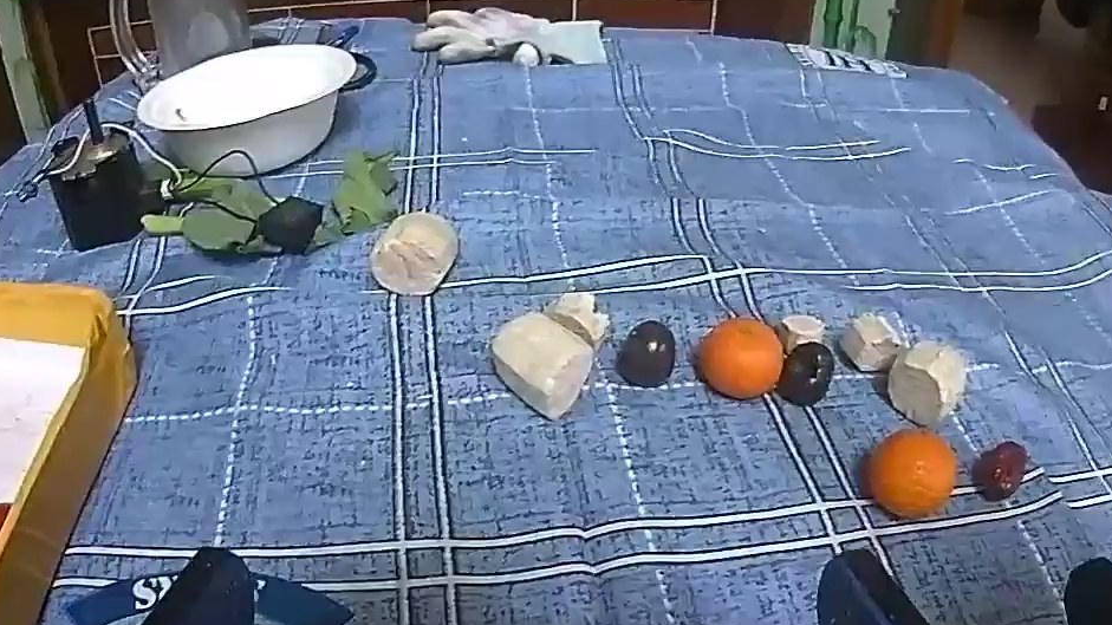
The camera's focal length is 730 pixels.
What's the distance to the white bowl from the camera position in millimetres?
479
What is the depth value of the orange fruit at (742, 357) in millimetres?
289
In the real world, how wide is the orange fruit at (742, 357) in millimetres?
36
